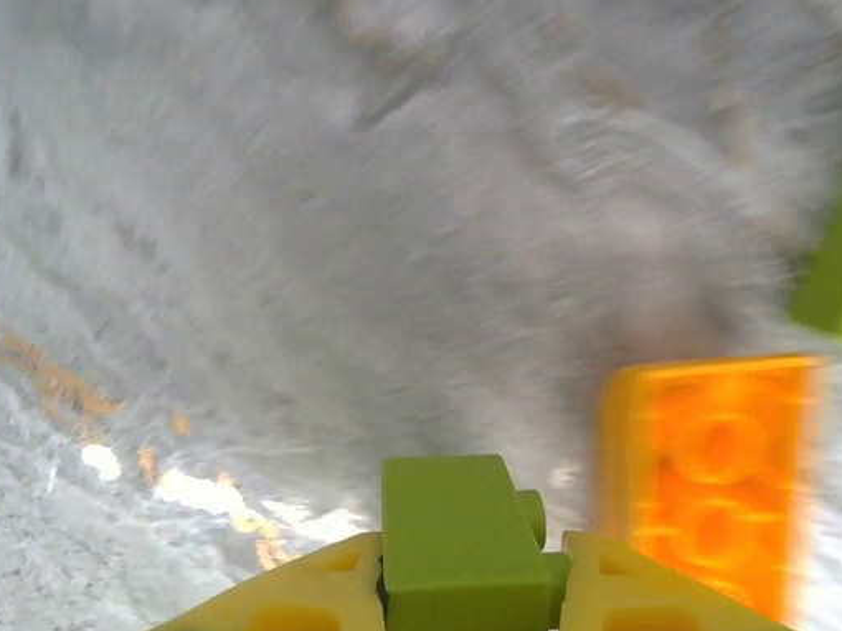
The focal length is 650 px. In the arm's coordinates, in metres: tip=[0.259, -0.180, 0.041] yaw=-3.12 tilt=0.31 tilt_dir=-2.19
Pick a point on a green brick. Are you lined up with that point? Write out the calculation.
Green brick: pixel (451, 537)
Going straight down, the gripper lands at: (471, 575)
Error right in the picture ≈ -0.005 m
Error up in the picture ≈ 0.012 m
Picture right, in the arm's axes = (cos(yaw), sin(yaw)) = (cos(-3.12), sin(-3.12)) = (-1.000, -0.022)
Picture up, in the arm's axes = (-sin(yaw), cos(yaw)) = (0.022, -1.000)
Move = error right * picture right + error up * picture up = -0.005 * (-1.000, -0.022) + 0.012 * (0.022, -1.000) = (0.005, -0.012) m
New position = tip + move = (0.259, -0.180) + (0.005, -0.012) = (0.264, -0.192) m
Length of the move = sqrt(0.005^2 + (-0.012)^2) = 0.013 m
Lined up (within 0.02 m)? 0.013 < 0.02, so yes
